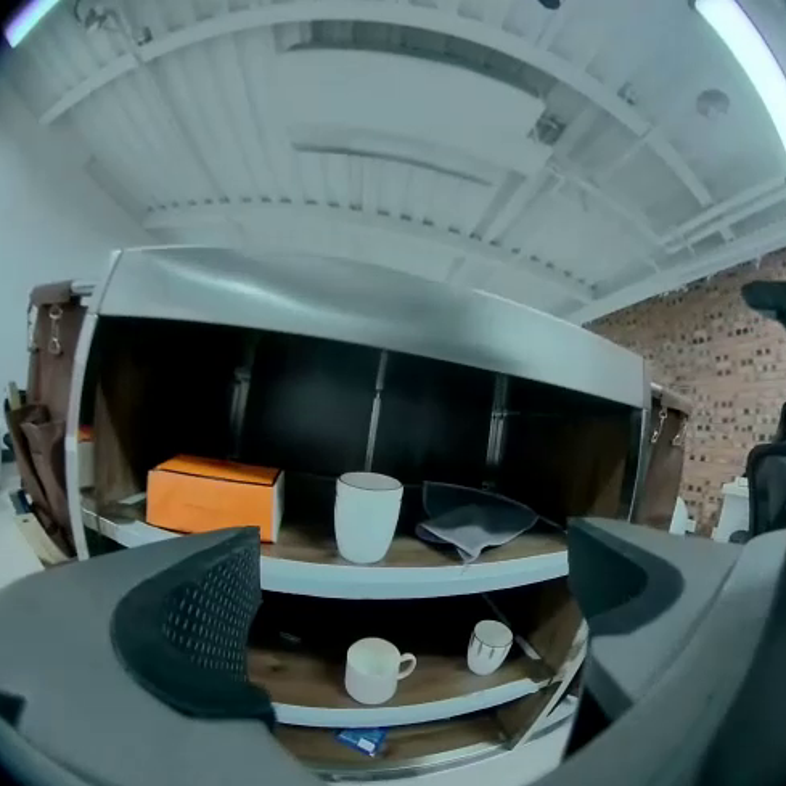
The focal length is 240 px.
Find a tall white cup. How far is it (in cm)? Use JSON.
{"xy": [368, 515], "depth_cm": 24.3}
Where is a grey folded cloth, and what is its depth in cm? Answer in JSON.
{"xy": [476, 519], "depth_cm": 37.1}
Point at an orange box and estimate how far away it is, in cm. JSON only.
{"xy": [214, 494], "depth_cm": 21.8}
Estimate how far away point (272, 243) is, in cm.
257.1
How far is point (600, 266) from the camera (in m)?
2.224
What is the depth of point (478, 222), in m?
2.072
